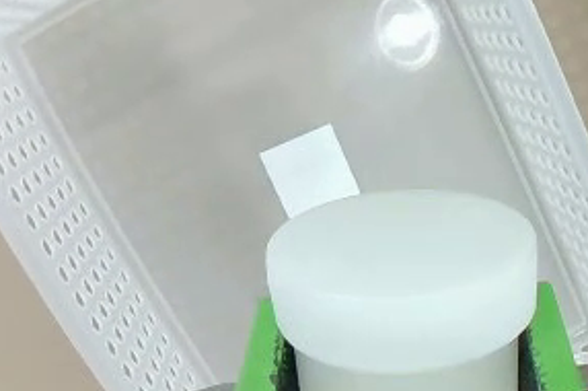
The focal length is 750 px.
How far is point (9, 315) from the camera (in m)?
0.33
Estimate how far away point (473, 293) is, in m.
0.12
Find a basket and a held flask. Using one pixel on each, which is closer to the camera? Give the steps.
Basket: pixel (107, 180), depth ≈ 32.5 cm
Held flask: pixel (406, 305), depth ≈ 12.2 cm
Compare the depths: 12.2 < 32.5
Answer: held flask
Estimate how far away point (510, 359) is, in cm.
13.1
